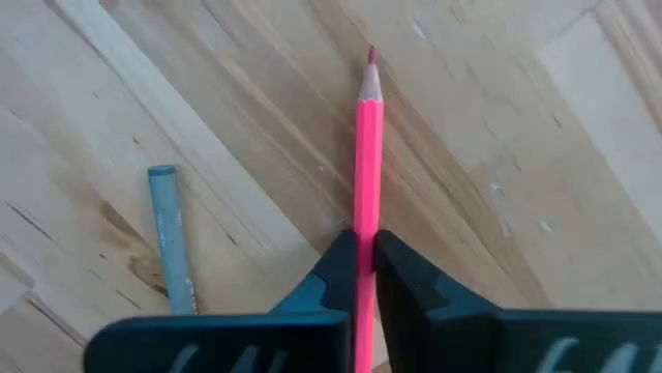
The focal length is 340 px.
The range from the camera to the spot at column 150, row 200 is 99 millimeters.
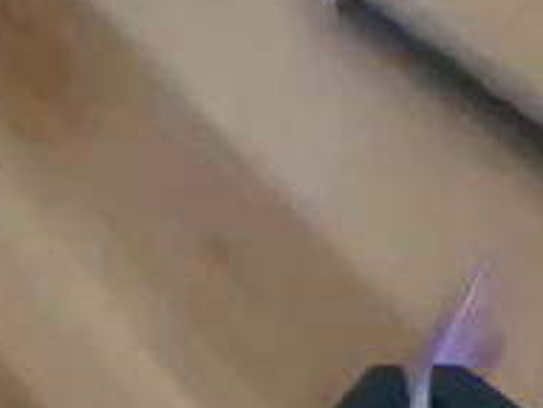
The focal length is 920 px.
The range from the camera to the spot at column 470, row 287 is 181 millimeters.
